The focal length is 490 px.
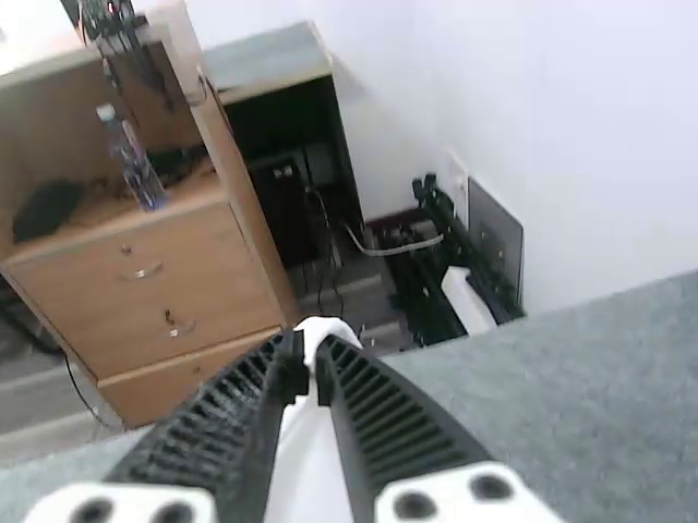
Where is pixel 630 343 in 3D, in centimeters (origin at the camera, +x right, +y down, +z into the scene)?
(24.0, 7.4, 41.4)

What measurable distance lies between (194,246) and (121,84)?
39.2 centimetres

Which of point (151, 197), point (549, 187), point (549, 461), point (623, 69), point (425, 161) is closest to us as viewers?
point (549, 461)

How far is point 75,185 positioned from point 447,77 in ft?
3.175

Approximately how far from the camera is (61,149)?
1.195 meters

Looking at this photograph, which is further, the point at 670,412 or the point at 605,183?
the point at 605,183

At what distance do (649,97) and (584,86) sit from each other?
12.3 centimetres

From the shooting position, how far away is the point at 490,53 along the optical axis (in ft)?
3.068

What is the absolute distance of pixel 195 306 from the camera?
4.007 ft

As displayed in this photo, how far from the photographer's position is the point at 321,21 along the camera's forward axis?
1.225 metres

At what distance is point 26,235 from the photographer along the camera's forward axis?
1.136m

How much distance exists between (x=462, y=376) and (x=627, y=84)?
44.2 cm

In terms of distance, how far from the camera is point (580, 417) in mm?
376

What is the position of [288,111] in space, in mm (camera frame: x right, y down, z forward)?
(-139, -368, 1271)

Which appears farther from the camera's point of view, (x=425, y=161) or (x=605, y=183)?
(x=425, y=161)

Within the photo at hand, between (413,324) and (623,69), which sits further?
(413,324)

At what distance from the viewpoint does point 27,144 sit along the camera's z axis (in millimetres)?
1177

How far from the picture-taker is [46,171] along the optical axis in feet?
4.007

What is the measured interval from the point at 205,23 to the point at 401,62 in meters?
0.505

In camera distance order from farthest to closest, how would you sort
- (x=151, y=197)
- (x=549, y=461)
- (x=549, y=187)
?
1. (x=151, y=197)
2. (x=549, y=187)
3. (x=549, y=461)

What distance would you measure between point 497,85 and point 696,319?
63.8 cm

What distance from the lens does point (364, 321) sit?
1457 millimetres

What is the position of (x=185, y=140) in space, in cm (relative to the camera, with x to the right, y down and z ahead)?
(-38.0, -28.0, 120.6)
